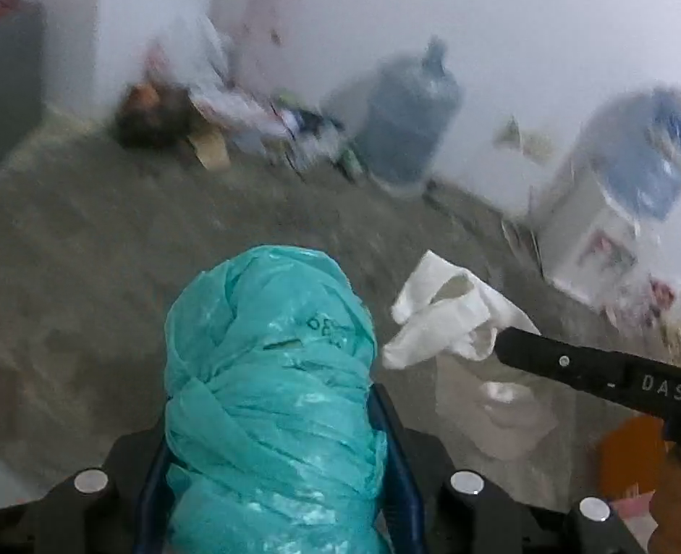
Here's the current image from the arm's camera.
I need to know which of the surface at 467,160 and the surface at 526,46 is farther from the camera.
The surface at 467,160.
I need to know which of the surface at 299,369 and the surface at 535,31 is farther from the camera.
The surface at 535,31.
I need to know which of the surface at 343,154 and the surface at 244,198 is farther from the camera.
The surface at 343,154.
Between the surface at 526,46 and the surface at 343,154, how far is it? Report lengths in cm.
Approximately 70.4 cm.
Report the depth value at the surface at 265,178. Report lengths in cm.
Approximately 120.3 cm.
